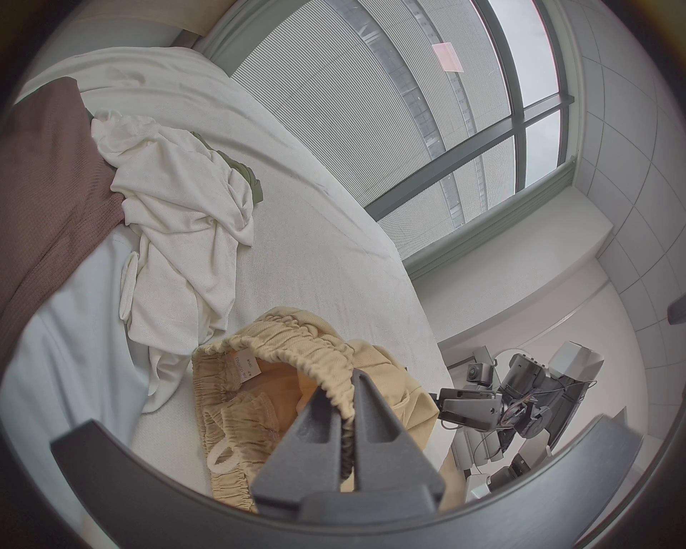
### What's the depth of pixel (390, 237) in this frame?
168.7 cm

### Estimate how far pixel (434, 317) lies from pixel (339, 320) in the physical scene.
189.7 cm

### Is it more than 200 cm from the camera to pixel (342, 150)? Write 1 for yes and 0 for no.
0

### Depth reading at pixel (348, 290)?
43.0 cm

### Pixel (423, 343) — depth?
77.4 cm

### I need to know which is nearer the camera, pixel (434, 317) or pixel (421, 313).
pixel (421, 313)

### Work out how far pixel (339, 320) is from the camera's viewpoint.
34.0 cm

